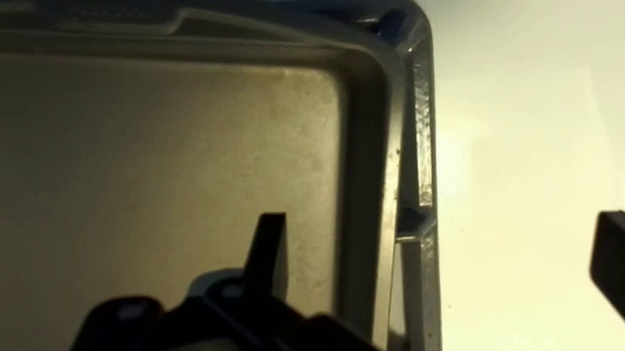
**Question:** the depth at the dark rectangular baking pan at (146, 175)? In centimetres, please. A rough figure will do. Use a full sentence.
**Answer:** From the viewpoint of this photo, the dark rectangular baking pan at (146, 175) is 28 cm away.

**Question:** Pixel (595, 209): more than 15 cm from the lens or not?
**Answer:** yes

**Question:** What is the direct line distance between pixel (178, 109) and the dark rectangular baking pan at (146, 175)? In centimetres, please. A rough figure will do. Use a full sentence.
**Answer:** A string stretched from pixel (178, 109) to the dark rectangular baking pan at (146, 175) would measure 4 cm.

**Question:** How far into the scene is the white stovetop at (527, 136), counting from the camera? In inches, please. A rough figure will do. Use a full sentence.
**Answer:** The white stovetop at (527, 136) lies at roughly 12 in from the camera.

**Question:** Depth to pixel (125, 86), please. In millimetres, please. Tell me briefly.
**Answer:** Pixel (125, 86) appears at a camera distance of 267 mm.

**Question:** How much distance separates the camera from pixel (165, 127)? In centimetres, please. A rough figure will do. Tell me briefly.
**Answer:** Looking through the camera, pixel (165, 127) is about 27 cm away.

